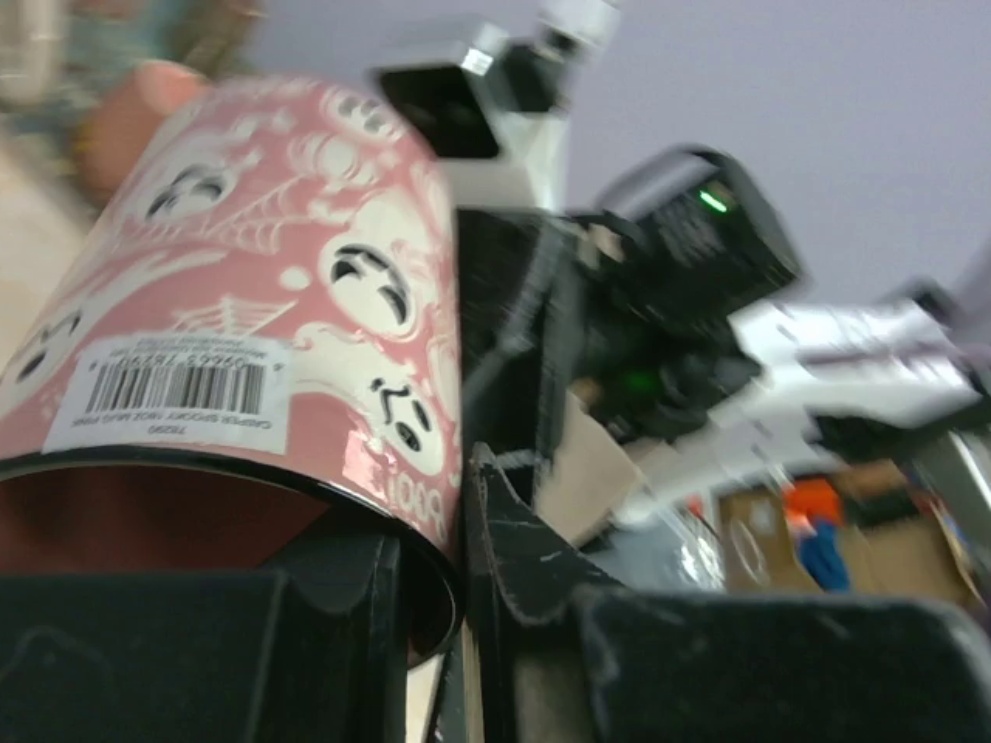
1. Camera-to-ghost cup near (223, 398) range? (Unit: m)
0.087 m
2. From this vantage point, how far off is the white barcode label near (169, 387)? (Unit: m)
0.087 m
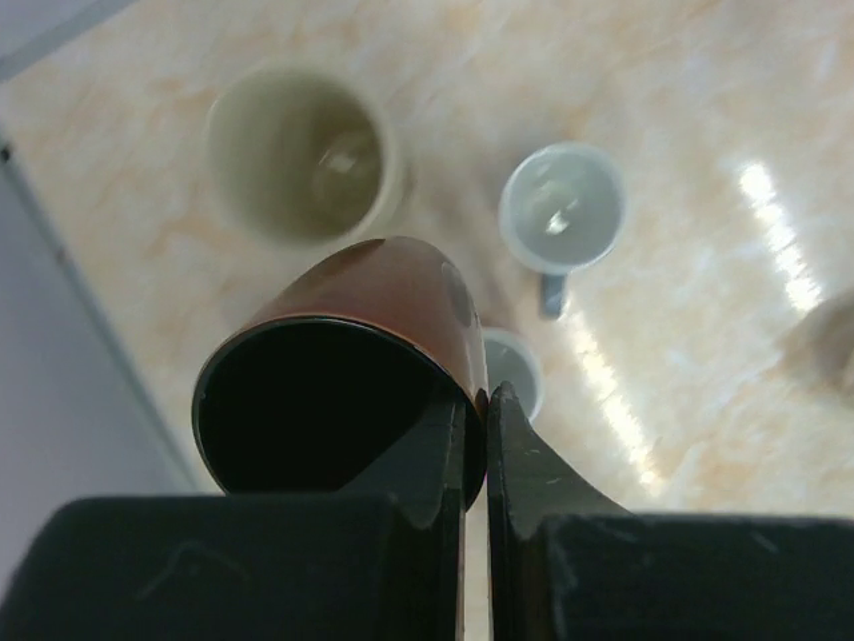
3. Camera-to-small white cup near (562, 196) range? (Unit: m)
0.344 m
